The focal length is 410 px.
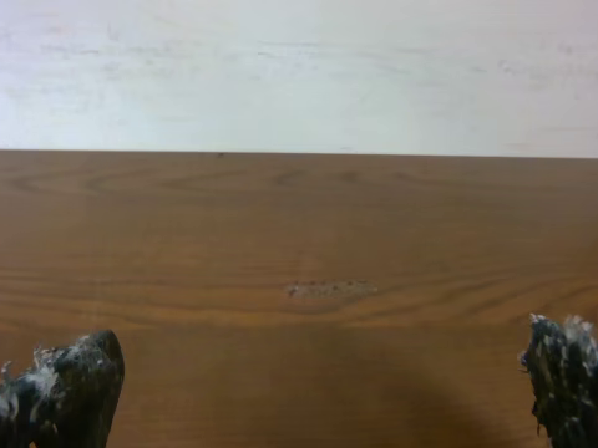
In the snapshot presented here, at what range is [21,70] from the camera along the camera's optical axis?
547 millimetres

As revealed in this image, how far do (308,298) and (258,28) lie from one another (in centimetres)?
36.5

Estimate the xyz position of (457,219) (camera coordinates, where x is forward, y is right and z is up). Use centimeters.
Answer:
(46.0, 18.4, 0.5)

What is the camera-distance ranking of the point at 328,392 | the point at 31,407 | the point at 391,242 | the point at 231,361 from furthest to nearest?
the point at 391,242 > the point at 231,361 > the point at 328,392 > the point at 31,407

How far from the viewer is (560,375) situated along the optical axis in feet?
0.260

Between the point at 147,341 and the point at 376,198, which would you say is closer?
the point at 147,341

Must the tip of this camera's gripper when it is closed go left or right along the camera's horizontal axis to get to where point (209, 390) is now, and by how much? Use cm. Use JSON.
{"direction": "left", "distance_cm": 6.3}

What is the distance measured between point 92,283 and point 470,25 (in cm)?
53.8

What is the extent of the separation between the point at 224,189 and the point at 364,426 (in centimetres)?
33.7

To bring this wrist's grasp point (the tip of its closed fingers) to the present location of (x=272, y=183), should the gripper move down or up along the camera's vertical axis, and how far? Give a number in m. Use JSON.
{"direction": "up", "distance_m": 0.087}

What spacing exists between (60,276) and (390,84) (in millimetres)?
461

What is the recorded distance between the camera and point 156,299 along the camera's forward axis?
1.136 ft

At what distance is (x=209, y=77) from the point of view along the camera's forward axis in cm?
55.2

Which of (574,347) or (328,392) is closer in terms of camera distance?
(574,347)

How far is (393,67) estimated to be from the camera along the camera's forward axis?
547 mm

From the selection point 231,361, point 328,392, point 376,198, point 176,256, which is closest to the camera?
point 328,392

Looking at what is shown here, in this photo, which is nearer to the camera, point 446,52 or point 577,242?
point 577,242

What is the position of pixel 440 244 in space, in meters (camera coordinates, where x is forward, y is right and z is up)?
(0.419, 0.149, -0.022)

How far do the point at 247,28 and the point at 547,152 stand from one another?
1.592 ft

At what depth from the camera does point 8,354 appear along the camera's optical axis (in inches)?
11.68

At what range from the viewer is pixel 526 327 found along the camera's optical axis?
32.3cm

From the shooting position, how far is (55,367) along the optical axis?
0.249 feet

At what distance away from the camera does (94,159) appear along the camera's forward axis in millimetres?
576

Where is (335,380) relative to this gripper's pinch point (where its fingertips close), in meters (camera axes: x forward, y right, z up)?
(0.187, 0.022, -0.075)

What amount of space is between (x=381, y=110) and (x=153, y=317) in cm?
41.8

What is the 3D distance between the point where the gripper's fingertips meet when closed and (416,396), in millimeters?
209

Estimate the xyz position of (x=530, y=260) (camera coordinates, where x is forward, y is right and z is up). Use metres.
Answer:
(0.399, 0.234, -0.037)
